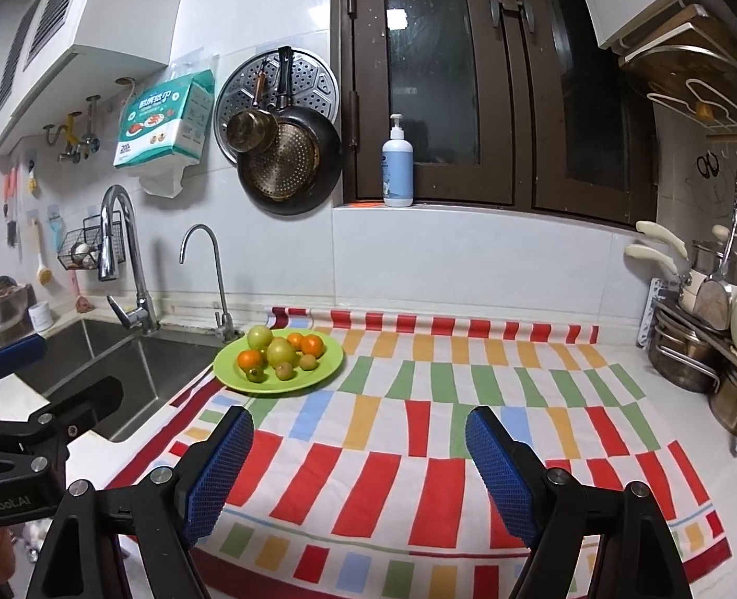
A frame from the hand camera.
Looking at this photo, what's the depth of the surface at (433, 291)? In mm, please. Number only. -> 637
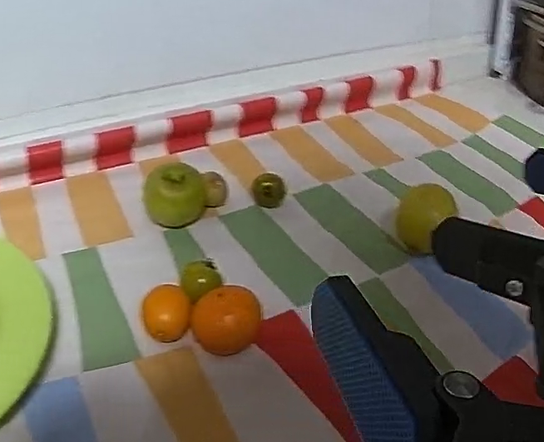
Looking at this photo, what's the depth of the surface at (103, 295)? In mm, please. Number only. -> 326
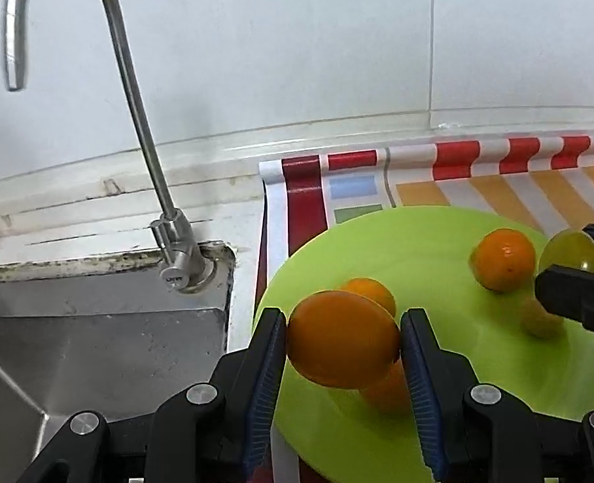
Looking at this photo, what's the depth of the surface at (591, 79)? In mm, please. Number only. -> 305
